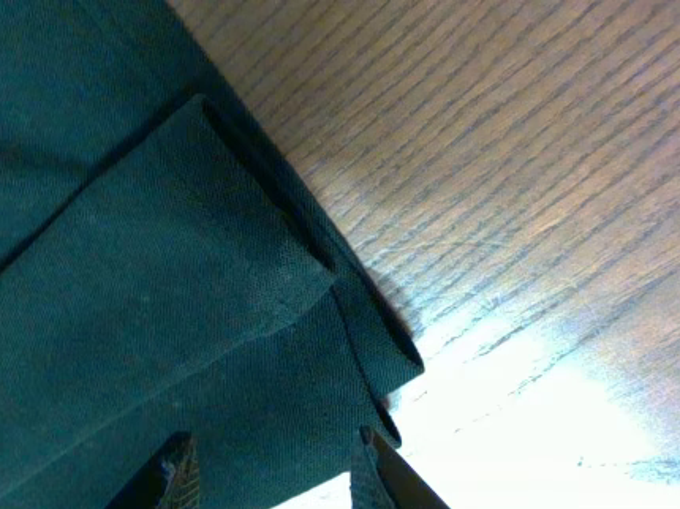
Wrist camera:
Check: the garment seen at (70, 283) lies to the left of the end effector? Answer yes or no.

Yes.

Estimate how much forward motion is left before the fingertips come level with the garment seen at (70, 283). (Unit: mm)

80 mm along the approach axis.

